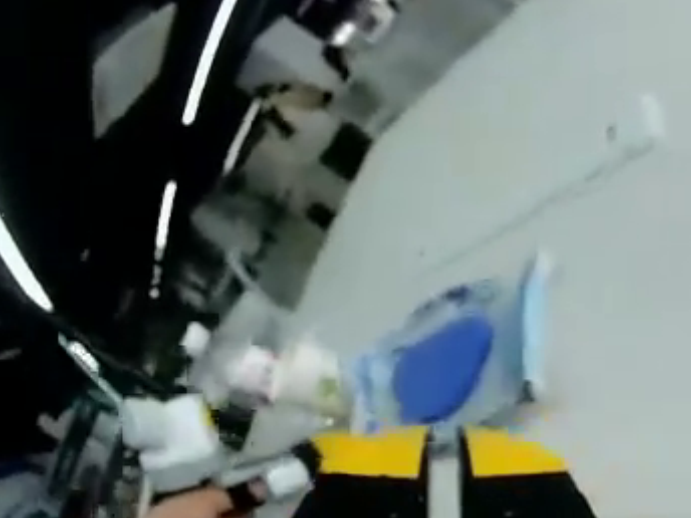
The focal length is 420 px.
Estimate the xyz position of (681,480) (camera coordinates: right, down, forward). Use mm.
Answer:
(125, 92, 111)

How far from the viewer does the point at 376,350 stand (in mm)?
403

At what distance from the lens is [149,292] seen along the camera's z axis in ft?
15.016

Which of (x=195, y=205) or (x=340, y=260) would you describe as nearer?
(x=340, y=260)

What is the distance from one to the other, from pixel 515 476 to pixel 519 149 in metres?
0.364

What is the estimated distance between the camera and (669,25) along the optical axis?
0.786ft

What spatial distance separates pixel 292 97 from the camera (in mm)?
3237

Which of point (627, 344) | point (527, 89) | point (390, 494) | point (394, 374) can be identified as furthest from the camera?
point (527, 89)

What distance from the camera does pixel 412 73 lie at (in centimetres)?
99.3

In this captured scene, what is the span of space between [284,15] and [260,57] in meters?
0.506

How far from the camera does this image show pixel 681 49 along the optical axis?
0.217 meters

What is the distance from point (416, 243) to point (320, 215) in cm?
422.0

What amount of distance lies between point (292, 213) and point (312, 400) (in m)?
4.449

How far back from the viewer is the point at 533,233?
29.4 centimetres

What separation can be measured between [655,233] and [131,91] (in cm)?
364.9

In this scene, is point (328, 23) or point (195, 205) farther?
point (195, 205)

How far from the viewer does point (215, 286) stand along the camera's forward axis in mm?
4796

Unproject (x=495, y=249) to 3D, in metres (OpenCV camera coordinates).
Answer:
(0.121, -0.007, 0.331)

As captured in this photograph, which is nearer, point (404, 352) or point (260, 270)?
point (404, 352)

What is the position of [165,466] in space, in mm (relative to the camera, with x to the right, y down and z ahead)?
(-142, 154, 274)

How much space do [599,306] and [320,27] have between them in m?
3.776

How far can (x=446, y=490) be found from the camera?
23.4 centimetres

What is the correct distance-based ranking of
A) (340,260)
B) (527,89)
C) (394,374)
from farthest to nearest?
(340,260)
(527,89)
(394,374)
